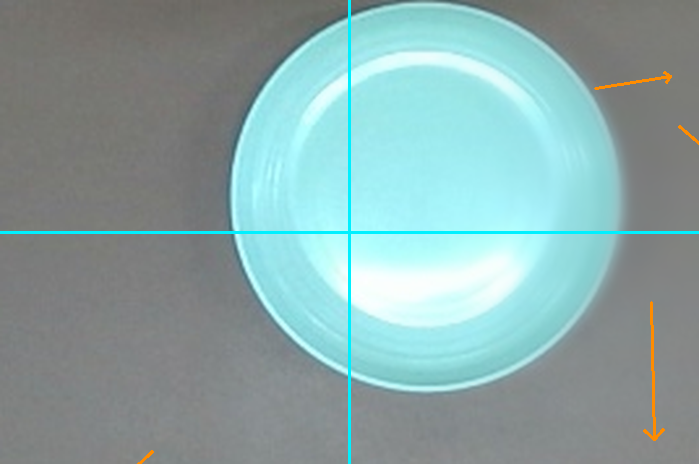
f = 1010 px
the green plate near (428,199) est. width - 8 inches
